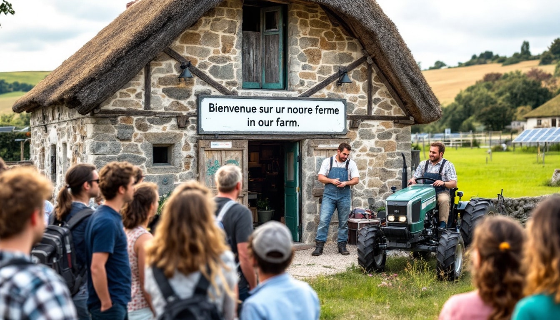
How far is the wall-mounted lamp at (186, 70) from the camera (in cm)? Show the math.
Edge pixels: (185, 62), (185, 81)
Actual span ≈ 30.1 cm
Span in the image = 81 − 62 = 19 px
Focal length ≈ 610 px
Distance from the camera = focal length × actual span ÷ span in the image = 610 × 30.1 ÷ 19 = 966.4 cm
